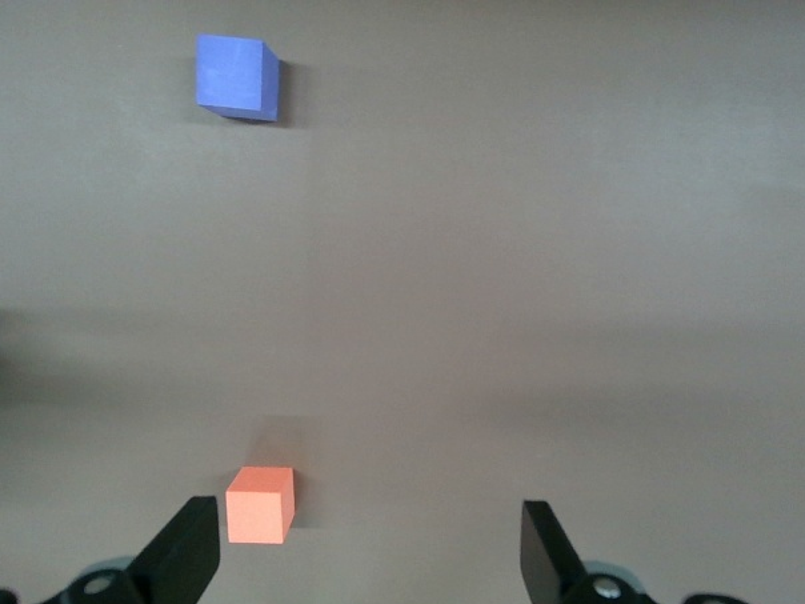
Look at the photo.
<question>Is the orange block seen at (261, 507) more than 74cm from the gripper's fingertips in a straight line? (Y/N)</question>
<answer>N</answer>
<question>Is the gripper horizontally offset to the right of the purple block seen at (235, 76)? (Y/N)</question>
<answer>Y</answer>
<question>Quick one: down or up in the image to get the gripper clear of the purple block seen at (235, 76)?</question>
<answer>down</answer>
